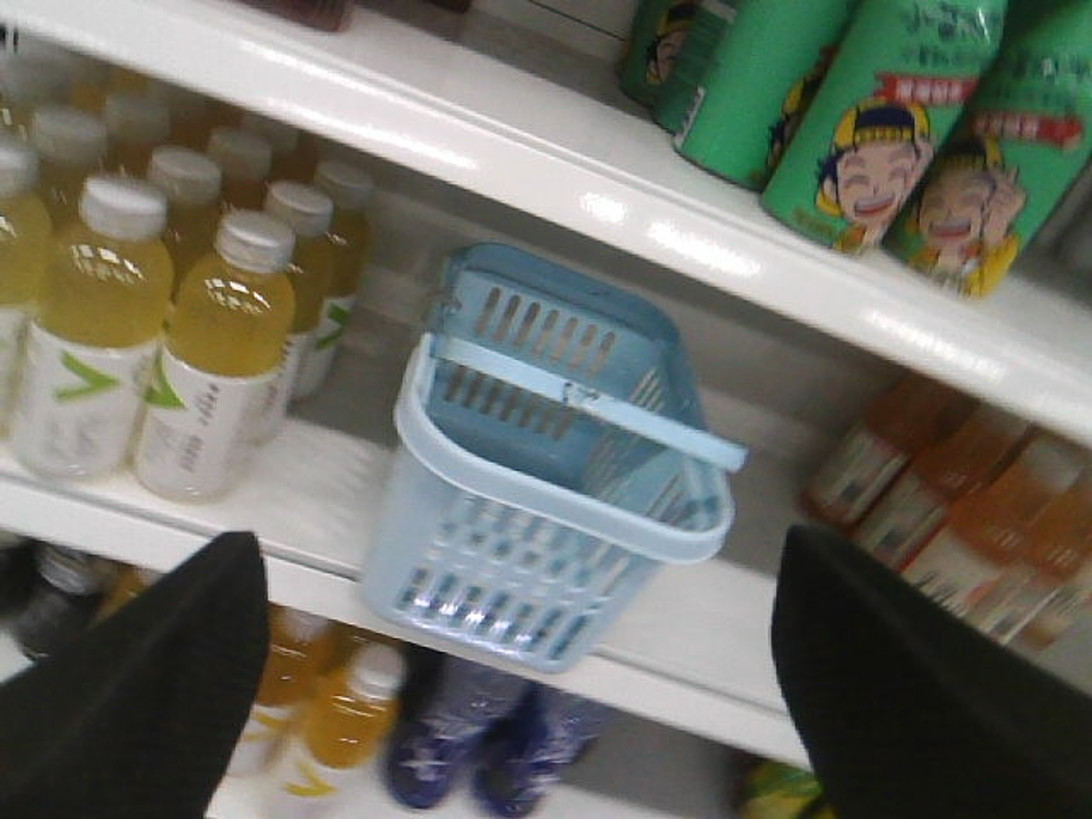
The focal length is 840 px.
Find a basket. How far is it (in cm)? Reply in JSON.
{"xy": [558, 468], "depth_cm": 70.8}
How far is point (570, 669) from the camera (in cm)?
53.9
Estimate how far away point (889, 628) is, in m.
0.092
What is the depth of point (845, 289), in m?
0.425
